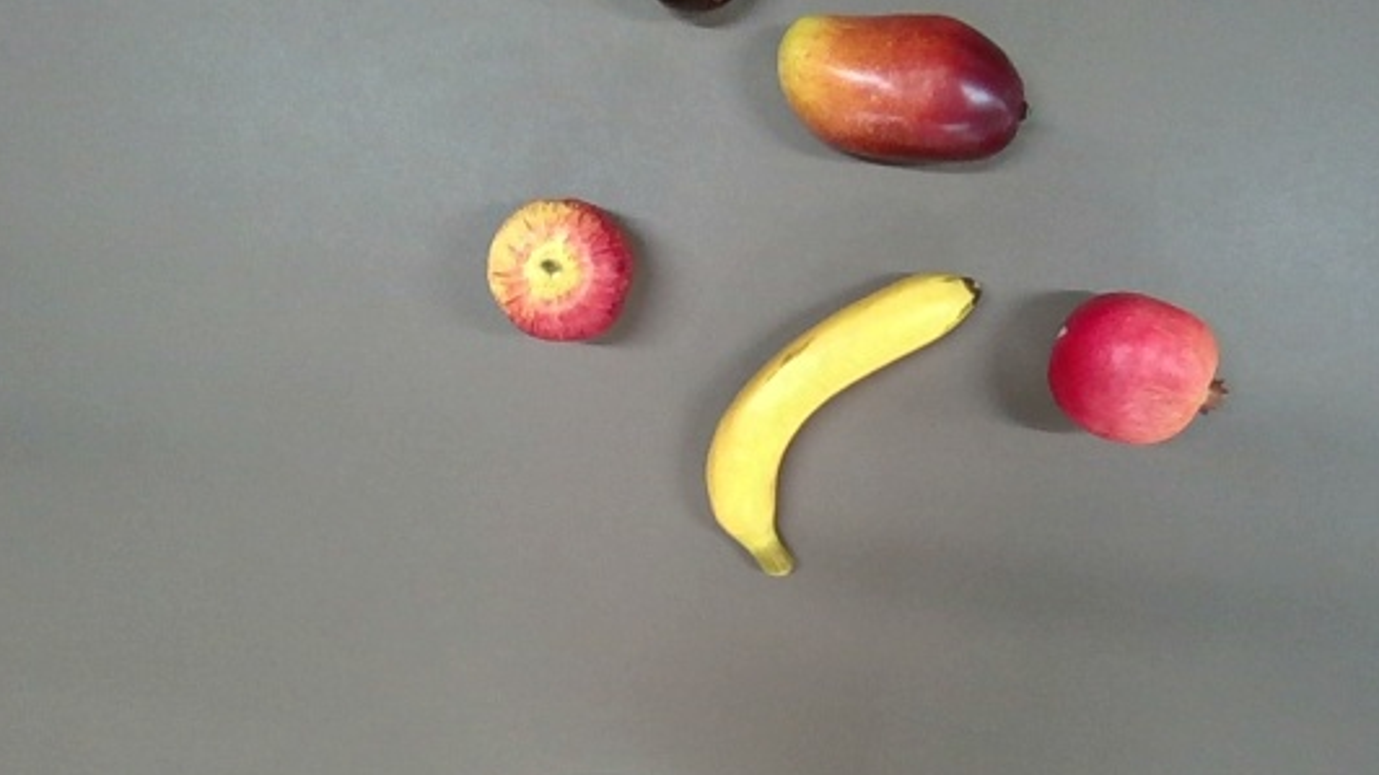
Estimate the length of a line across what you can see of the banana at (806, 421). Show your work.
Physical size ≈ 16.4 cm
Edge pixels: (729, 532), (906, 279)
Apparent size = √((906 - 729)² + (532 - 279)²) = 309 px
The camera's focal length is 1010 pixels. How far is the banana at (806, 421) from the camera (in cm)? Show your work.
Distance = focal length × physical size / apparent size = 1010 × 16.4 / 309 = 53.6 cm
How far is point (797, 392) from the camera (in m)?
0.523
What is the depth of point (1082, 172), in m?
0.526
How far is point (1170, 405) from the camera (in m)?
0.485
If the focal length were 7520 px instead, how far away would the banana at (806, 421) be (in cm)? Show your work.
Distance = focal length × physical size / apparent size = 7520 × 16.4 / 309 = 399.1 cm
